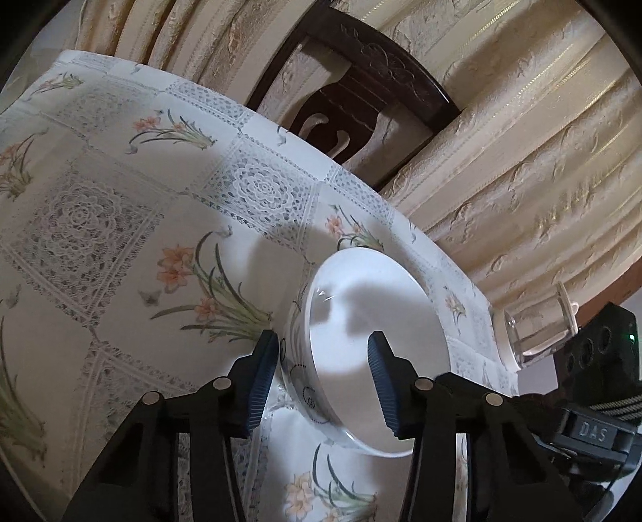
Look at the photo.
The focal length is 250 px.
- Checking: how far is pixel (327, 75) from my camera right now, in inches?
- Approx. 15.6 in
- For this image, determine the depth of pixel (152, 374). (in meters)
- Approx. 0.088 m
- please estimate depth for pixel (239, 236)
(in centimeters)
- Approx. 15.6 cm
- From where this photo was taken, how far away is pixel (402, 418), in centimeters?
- Approx. 6.4 cm
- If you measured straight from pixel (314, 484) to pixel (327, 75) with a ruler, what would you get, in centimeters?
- Approx. 60.9 cm
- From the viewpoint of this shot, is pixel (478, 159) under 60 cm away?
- Yes
